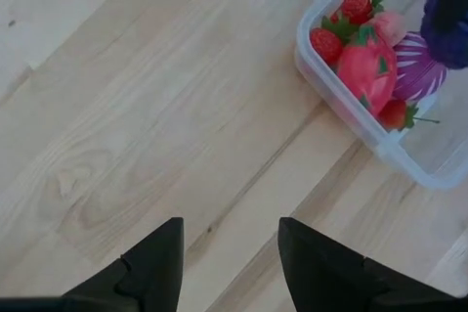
tip-to-magenta striped ball offset: right by 157 mm, up by 49 mm and forward by 159 mm
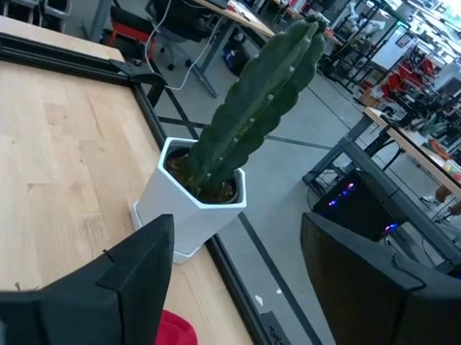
tip-to-cactus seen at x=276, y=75 offset: right by 63 mm, up by 36 mm and forward by 245 mm
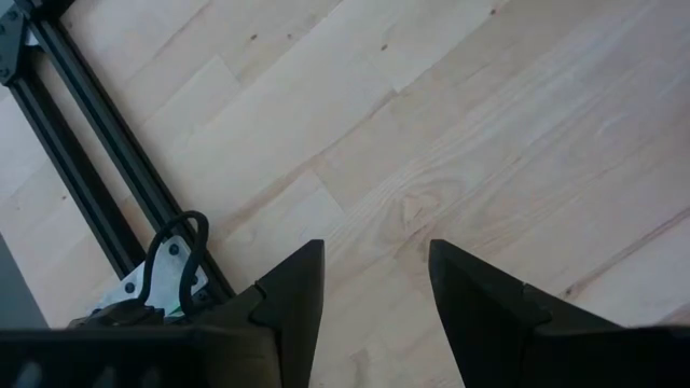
tip-to-black frame rail offset: left by 321 mm, up by 103 mm and forward by 279 mm
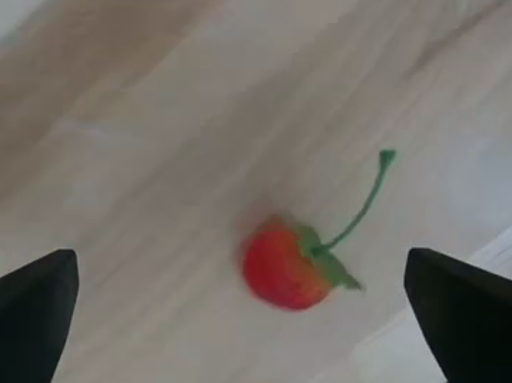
tip-to-green stem offset: right by 43 mm, up by 19 mm and forward by 33 mm
